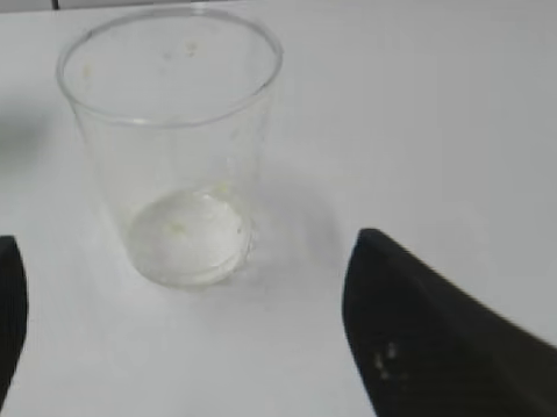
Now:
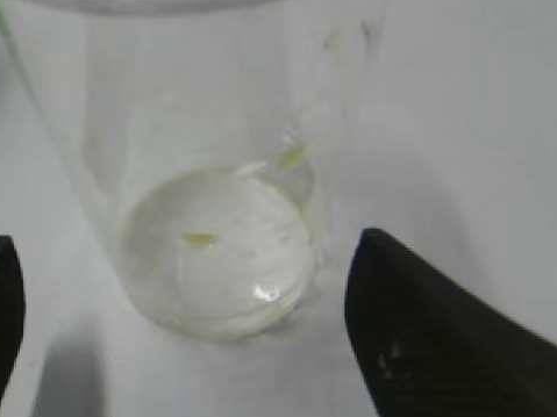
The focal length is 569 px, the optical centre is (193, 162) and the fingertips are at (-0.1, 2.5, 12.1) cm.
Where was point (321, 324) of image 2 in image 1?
[248, 280]
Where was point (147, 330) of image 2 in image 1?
[145, 282]
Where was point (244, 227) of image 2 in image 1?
[203, 221]
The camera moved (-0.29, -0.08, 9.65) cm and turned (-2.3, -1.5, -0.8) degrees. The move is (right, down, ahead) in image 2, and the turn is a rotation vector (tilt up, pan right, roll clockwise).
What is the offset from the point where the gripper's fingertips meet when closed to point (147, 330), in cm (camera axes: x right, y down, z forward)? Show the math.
Same point in image 1: (145, 282)
Lens distortion: small
Corrected for the turn = (145, 282) rotated by (2.3, 1.5, 0.8) degrees = (159, 258)
Parallax in y = 258 − 330 = -72 px
Pixels from centre = 258 − 162 = 96 px
Depth = (focal length × move down − pixels from centre × move ahead) ÷ parallax = (569 × (-0.08) − 96 × 9.65) ÷ (-72) = (-45.52 − 926.4) ÷ (-72) = -971.92 ÷ (-72) = 13.5 cm
Right of the camera = (x − centre x) × depth ÷ focal length = (147 − 193) × 13.5 ÷ 569 = -1.1 cm
Down from the camera = (y − centre y) × depth ÷ focal length = (330 − 162) × 13.5 ÷ 569 = 4.0 cm
From the fingertips = (right, down, depth) − fingertips = (-1.1, 4.0, 13.5) − (-0.1, 2.5, 12.1) = (-1.0, 1.5, 1.4) cm
Would closing now pinch that exact spot? no
